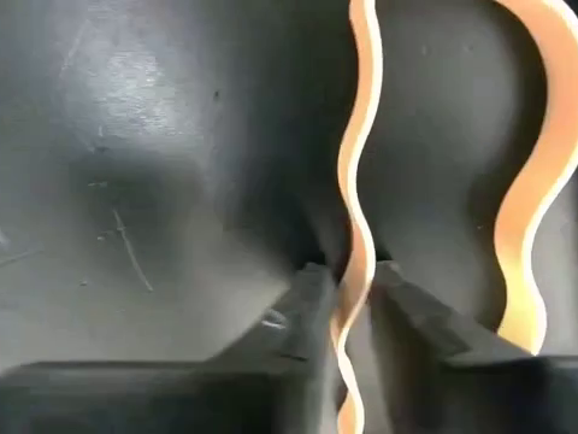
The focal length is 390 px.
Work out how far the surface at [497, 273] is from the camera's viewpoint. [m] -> 0.112 m
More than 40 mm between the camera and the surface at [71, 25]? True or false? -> True
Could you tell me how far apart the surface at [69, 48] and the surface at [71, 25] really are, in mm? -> 5 mm
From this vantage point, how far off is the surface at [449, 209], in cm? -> 10.5 cm
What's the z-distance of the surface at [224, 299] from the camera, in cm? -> 11.1 cm
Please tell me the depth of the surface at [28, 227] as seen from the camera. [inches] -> 4.0 in
